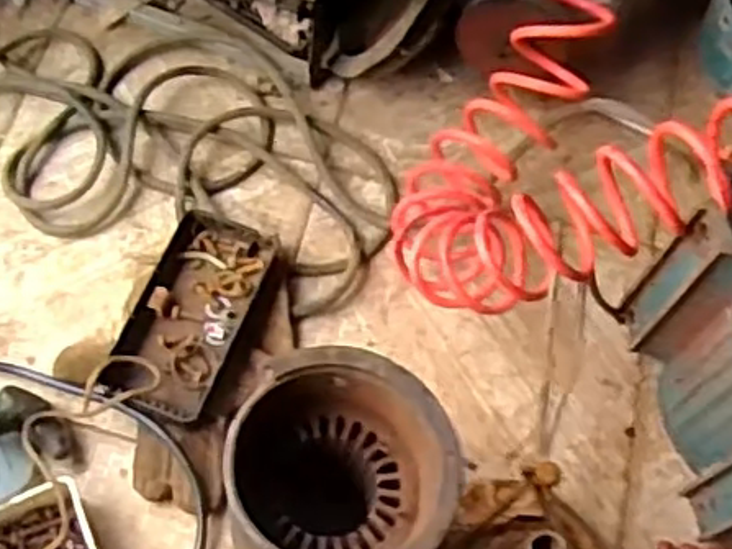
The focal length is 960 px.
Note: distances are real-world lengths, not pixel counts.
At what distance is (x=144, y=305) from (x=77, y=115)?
0.221 metres

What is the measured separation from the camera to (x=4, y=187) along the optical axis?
2.764ft

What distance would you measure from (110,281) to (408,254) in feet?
0.863

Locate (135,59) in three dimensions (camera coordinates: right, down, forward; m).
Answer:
(-0.232, -0.216, 0.938)

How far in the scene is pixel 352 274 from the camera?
2.753 feet

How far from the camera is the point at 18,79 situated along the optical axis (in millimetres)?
902

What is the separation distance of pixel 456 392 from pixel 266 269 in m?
0.190

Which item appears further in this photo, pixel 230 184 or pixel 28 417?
pixel 230 184

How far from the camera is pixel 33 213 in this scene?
0.840 metres

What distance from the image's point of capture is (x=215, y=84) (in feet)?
3.056

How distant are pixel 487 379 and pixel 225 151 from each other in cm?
31.5

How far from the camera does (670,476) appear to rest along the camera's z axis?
0.798 meters

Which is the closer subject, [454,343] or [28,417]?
[28,417]

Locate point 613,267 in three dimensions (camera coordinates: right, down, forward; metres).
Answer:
(0.219, -0.006, 0.905)

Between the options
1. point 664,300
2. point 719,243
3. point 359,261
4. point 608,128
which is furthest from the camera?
point 608,128

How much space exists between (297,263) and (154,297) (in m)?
0.135

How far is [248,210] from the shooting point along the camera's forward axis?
87.0 centimetres

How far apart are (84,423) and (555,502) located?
1.211 feet

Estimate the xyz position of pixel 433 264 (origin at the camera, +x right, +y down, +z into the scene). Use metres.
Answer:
(0.050, -0.008, 0.764)

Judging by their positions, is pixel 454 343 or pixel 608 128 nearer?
pixel 454 343

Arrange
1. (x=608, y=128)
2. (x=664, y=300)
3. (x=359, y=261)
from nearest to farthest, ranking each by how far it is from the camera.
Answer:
(x=664, y=300)
(x=359, y=261)
(x=608, y=128)

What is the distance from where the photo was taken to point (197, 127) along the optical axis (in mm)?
903

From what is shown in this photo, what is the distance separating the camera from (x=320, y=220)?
0.873 meters
